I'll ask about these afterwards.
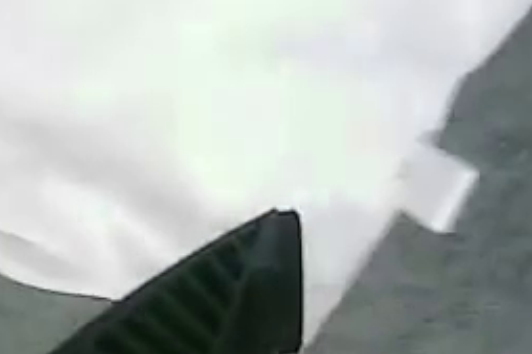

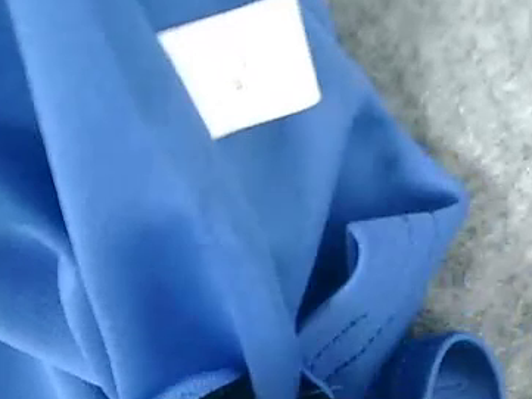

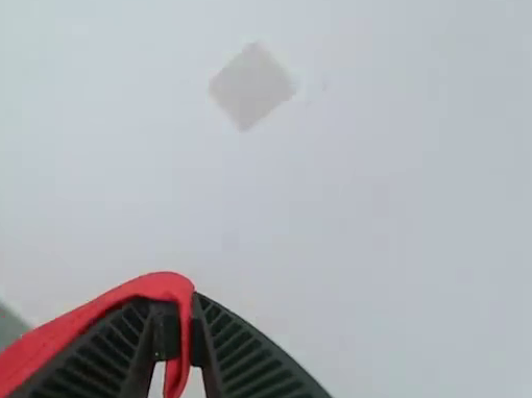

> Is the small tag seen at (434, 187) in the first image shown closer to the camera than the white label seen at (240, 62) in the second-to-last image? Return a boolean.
False
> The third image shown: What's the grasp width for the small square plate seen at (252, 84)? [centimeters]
6.3 centimetres
